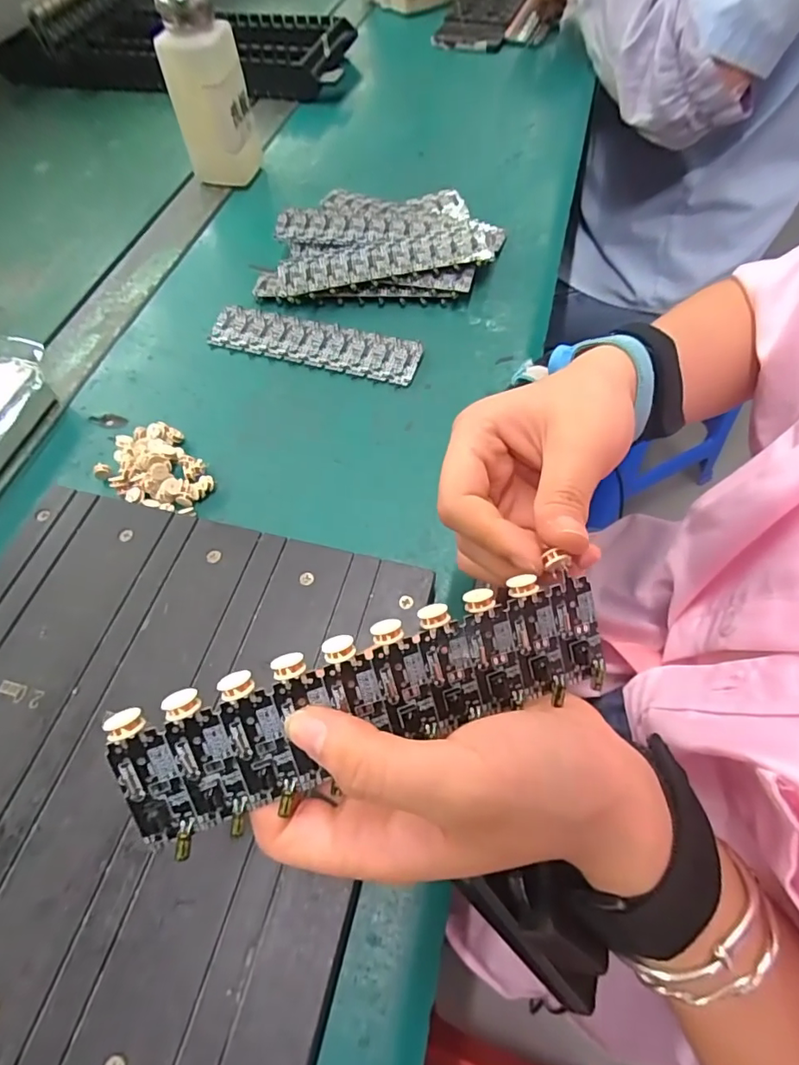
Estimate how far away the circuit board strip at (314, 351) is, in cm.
36.7
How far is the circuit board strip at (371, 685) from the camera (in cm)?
16.1
